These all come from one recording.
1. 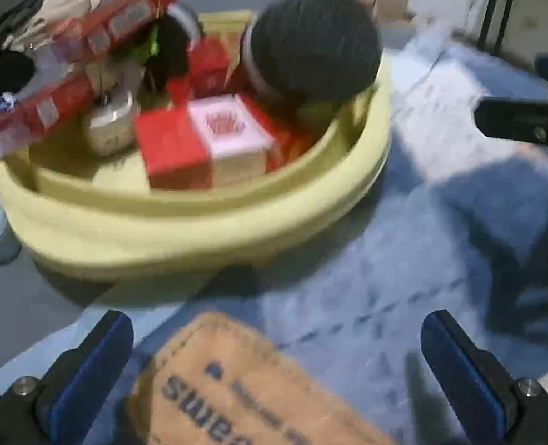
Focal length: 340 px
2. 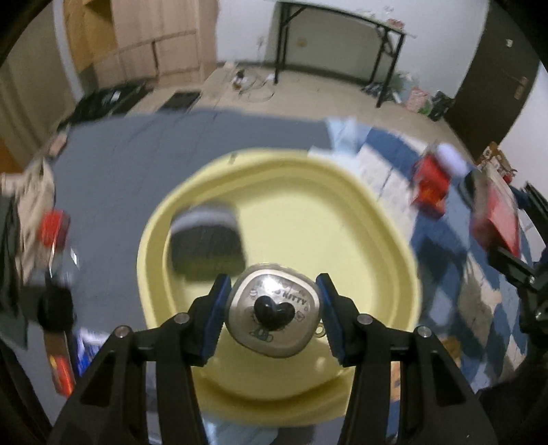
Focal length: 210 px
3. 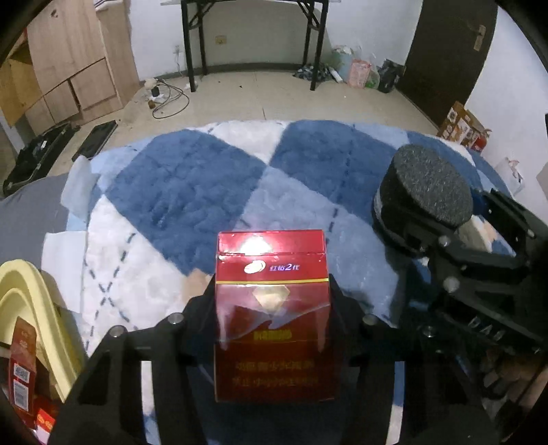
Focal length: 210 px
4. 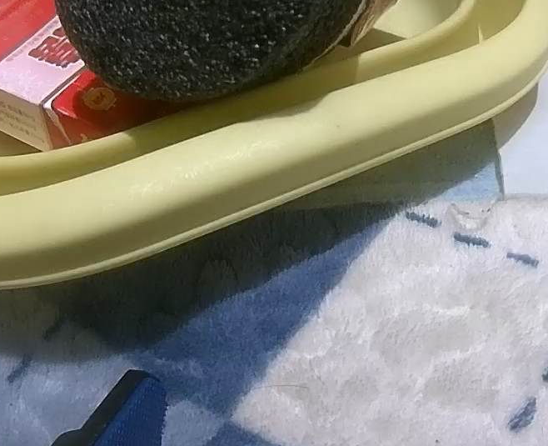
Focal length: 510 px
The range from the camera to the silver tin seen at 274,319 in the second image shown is 0.091m.
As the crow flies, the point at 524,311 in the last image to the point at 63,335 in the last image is 0.119m.
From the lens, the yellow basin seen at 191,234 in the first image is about 0.122m away.
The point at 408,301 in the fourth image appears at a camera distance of 0.123m.
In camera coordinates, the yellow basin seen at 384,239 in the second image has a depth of 0.194m.
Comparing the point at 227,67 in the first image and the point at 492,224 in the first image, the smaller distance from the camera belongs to the point at 492,224 in the first image.
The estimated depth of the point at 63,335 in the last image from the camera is 0.123m.
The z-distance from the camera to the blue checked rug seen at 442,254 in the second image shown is 0.212m.
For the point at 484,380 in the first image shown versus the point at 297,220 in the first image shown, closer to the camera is the point at 484,380 in the first image shown.
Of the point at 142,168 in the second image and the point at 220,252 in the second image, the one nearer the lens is the point at 220,252 in the second image.
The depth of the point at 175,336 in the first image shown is 0.135m.
